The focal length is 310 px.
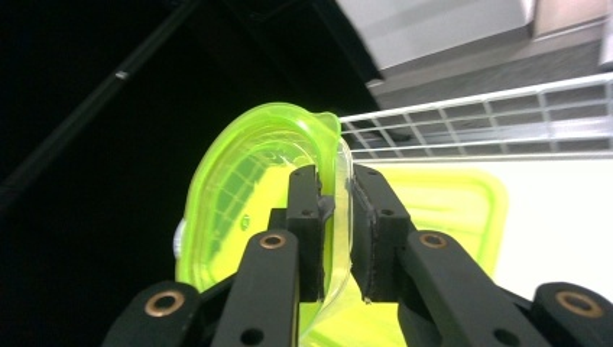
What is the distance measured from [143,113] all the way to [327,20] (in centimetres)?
77.0

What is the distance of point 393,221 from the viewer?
7.9 centimetres

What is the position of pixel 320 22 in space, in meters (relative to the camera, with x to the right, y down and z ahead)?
(0.059, -0.597, 1.230)

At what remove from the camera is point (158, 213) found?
1.140 m

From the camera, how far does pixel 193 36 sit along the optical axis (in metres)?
1.170

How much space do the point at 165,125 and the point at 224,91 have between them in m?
0.280

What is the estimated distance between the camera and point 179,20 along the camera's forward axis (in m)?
1.121

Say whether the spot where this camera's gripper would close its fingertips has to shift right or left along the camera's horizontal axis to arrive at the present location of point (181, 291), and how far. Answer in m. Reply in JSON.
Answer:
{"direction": "left", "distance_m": 0.033}

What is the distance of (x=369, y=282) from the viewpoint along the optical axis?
0.082 m

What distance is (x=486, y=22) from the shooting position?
149.9 centimetres

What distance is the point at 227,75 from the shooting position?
50.51 inches

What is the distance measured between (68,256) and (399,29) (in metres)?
1.804

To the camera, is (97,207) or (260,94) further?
(260,94)

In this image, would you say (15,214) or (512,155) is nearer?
(512,155)

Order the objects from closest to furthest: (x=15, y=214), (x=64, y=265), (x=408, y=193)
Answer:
(x=408, y=193) < (x=15, y=214) < (x=64, y=265)

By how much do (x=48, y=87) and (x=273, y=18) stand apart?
31.61 inches

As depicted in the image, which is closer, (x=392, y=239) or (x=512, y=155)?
(x=392, y=239)

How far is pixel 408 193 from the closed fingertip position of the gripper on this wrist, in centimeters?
8.4

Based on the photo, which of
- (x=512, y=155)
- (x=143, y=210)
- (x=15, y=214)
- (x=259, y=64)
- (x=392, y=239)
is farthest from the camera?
(x=259, y=64)

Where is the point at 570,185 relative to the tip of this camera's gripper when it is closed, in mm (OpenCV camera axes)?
(136, -2, 57)

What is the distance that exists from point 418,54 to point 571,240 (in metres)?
1.855

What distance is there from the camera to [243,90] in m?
1.336

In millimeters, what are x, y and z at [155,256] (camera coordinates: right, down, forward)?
(-545, 300, 1137)

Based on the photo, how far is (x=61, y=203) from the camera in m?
0.938

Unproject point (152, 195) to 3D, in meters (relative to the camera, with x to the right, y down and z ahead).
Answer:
(-0.549, 0.078, 1.124)

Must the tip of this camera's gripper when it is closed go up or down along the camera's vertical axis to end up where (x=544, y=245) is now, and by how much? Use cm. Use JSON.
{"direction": "down", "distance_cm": 2.8}

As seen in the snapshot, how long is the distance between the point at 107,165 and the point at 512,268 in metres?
1.141
